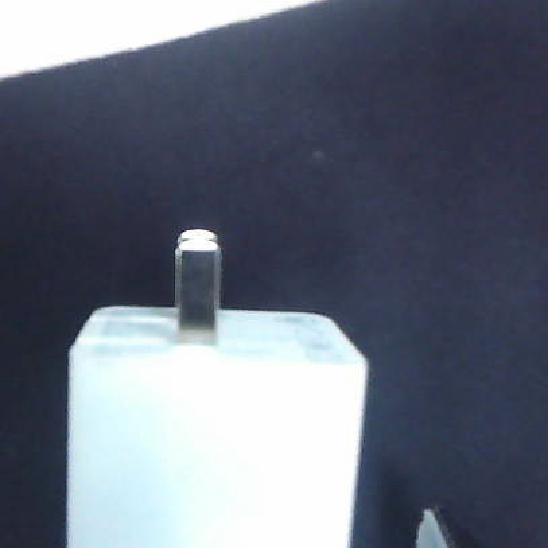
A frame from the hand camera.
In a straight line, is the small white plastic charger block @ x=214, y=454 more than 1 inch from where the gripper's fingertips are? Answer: no
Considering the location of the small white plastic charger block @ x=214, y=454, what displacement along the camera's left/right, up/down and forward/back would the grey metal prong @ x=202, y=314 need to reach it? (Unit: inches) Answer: 0.1 inches right, then 0.8 inches down, then 0.4 inches back
